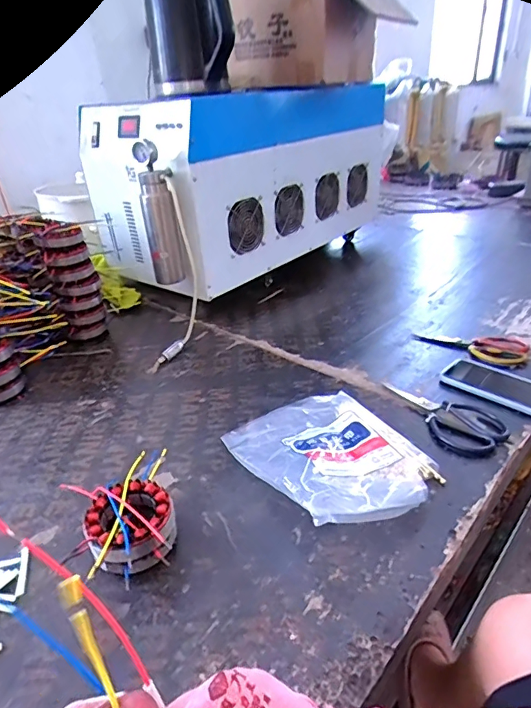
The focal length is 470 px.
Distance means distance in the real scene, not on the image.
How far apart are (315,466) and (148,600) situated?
8.69 inches

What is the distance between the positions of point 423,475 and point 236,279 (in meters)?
0.612

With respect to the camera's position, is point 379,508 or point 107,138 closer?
point 379,508

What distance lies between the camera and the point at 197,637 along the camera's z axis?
41.9 cm

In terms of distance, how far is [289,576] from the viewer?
0.465 metres

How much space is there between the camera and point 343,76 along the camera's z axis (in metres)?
1.033

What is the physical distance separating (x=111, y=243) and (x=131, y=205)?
136 millimetres

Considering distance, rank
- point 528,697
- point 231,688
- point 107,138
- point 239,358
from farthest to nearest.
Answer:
point 107,138 > point 239,358 > point 528,697 > point 231,688

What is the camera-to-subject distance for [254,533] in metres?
0.516

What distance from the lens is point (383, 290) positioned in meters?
1.116

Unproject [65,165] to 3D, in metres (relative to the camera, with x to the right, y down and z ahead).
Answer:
(-0.670, -0.634, 1.562)

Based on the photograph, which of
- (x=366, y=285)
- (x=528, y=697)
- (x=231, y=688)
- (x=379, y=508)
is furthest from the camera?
(x=366, y=285)

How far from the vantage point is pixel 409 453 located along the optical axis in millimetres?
584

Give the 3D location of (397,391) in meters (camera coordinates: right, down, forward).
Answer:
(0.205, 0.059, 0.722)

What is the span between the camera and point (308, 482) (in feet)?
1.636

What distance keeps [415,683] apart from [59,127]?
1726 millimetres

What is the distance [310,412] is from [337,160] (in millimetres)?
792

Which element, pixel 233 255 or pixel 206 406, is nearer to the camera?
pixel 206 406

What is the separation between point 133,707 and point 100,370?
0.669 meters

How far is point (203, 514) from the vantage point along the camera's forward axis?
54.1 centimetres

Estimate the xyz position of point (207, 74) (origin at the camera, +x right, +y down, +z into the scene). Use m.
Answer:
(-0.108, -0.521, 0.865)

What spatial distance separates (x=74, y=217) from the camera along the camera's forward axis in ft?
3.960
